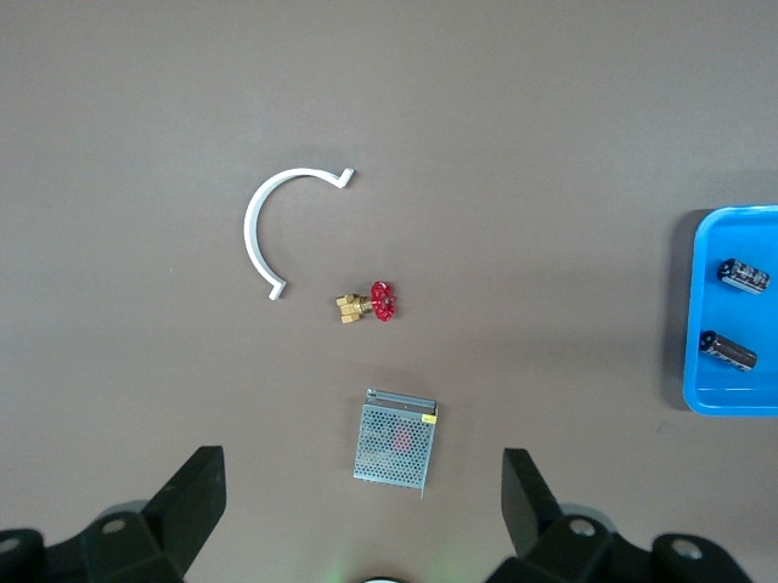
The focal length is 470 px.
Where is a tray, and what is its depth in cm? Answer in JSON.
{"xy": [742, 233], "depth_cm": 58.1}
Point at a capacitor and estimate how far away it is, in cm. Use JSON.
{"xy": [714, 345], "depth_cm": 58.5}
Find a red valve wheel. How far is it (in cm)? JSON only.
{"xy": [382, 294], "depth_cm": 59.3}
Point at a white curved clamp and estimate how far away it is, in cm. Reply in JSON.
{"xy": [338, 181], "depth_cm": 59.2}
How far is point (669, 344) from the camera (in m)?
0.61
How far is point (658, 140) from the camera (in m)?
0.57
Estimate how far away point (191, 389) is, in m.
0.69
